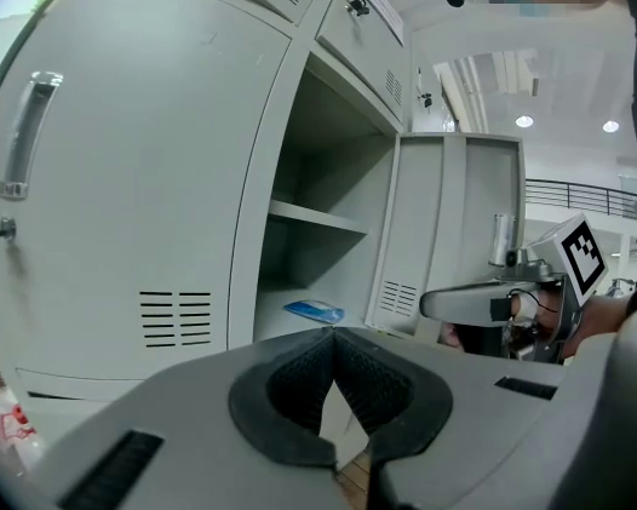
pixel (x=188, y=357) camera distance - 159 millimeters
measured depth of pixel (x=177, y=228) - 138 millimeters
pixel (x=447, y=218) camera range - 280 millimeters
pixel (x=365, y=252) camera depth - 410 millimeters
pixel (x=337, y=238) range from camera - 481 millimeters
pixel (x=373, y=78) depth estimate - 240 millimeters
